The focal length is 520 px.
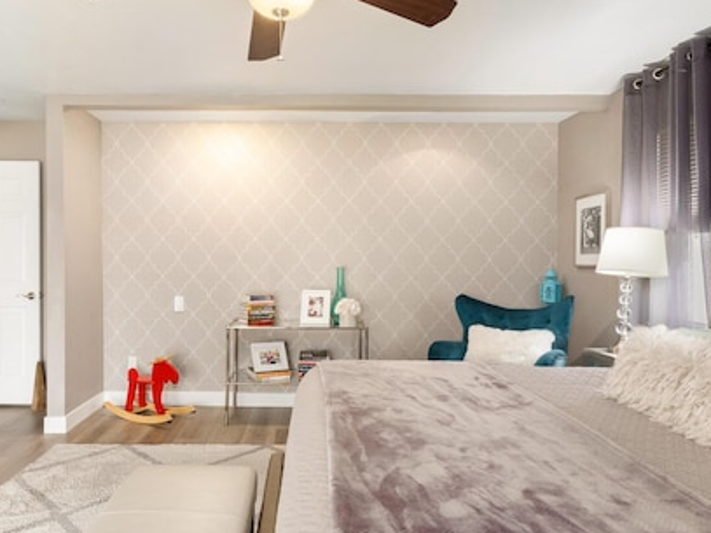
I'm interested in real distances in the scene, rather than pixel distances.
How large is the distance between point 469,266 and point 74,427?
3.18 meters

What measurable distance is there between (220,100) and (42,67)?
44.4 inches

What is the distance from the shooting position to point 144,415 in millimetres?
3780

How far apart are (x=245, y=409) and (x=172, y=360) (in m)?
0.71

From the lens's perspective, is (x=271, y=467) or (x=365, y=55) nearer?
(x=271, y=467)

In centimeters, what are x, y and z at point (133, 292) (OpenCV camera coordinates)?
(-180, 21, 398)

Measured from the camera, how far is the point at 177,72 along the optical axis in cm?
304

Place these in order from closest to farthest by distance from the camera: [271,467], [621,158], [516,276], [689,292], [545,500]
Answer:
[545,500] → [271,467] → [689,292] → [621,158] → [516,276]

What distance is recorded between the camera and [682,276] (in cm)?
289

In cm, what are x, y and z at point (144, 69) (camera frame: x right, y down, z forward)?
(-129, -120, 297)

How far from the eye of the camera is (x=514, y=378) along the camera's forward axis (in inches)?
82.2

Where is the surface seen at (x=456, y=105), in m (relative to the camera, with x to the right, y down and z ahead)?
(0.68, -1.12, 3.70)

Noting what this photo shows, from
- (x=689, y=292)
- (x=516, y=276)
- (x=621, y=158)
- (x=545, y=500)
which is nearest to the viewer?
(x=545, y=500)

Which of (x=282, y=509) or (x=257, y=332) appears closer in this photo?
(x=282, y=509)

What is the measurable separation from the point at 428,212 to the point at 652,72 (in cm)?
166

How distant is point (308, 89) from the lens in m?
3.45

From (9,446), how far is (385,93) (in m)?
3.41

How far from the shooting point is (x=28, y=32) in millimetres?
2404

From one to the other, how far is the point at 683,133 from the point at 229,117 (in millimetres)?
2874

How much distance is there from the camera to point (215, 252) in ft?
13.2

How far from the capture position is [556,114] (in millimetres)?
4054

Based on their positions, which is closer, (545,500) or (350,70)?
(545,500)

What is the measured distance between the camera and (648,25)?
8.88ft
